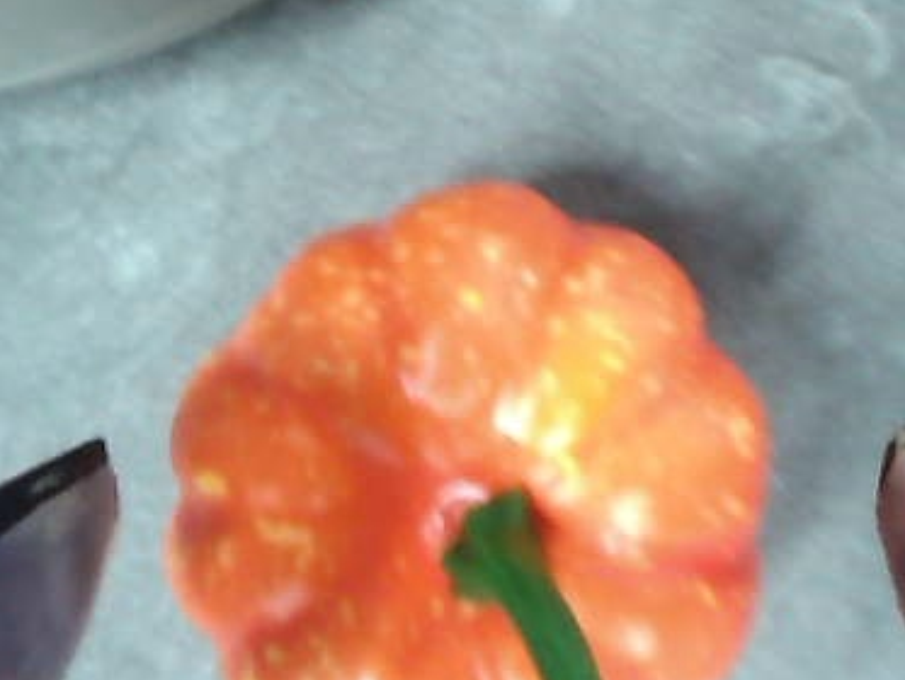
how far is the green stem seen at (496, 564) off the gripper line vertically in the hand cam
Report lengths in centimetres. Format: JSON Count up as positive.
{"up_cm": -0.5}
